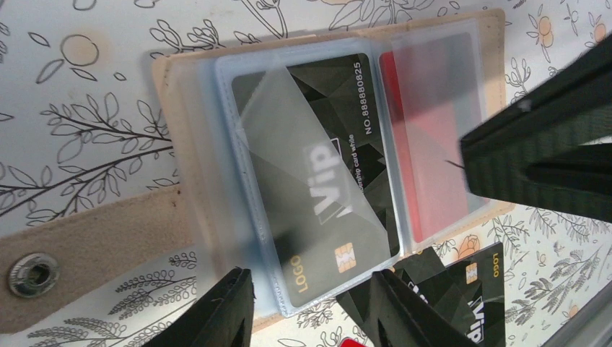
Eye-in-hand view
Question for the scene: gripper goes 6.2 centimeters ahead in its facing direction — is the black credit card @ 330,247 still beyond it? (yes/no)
No
